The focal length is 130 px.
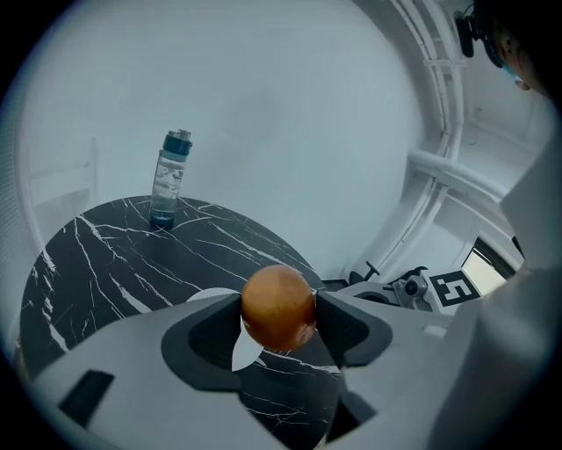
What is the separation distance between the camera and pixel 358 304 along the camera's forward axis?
0.07 m

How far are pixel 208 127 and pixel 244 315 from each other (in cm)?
71.7

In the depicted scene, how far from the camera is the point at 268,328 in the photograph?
8.9 cm

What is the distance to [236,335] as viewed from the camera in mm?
92

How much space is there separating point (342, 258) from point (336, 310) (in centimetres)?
168.0

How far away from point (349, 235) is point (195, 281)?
1.45m

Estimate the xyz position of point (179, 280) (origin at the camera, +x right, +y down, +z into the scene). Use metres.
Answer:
(-0.202, 0.111, 0.219)

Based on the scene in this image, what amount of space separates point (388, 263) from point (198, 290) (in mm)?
1887

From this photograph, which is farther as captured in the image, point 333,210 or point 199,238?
point 333,210

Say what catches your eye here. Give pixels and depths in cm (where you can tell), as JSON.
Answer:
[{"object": "plate", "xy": [247, 350]}, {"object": "orange", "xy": [278, 307], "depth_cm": 9.1}]

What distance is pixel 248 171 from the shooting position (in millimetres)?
664

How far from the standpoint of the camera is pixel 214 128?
496 millimetres

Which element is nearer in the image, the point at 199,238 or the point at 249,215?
the point at 199,238

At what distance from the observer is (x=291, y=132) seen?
63.3 cm

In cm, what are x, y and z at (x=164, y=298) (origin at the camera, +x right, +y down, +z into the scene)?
(-20.4, 12.9, 17.3)

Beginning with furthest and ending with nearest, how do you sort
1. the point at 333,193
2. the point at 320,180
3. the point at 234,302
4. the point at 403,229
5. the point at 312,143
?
the point at 403,229 → the point at 333,193 → the point at 320,180 → the point at 312,143 → the point at 234,302

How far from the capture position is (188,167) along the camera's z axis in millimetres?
533

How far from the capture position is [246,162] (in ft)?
2.08
